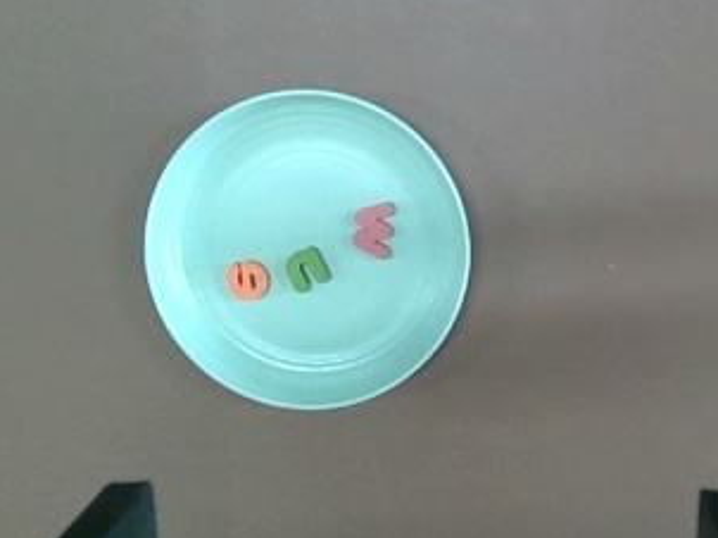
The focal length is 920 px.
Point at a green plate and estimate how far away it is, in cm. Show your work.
Location: (274, 346)
Edges: (143, 251), (471, 251)
Apparent size = 471 - 143 = 328 px
Real size ≈ 20.0 cm
Distance = focal length × real size / apparent size = 920 × 20.0 / 328 = 56.1 cm
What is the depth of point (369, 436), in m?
0.598
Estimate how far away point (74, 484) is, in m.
0.600
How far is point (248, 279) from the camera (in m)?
0.579
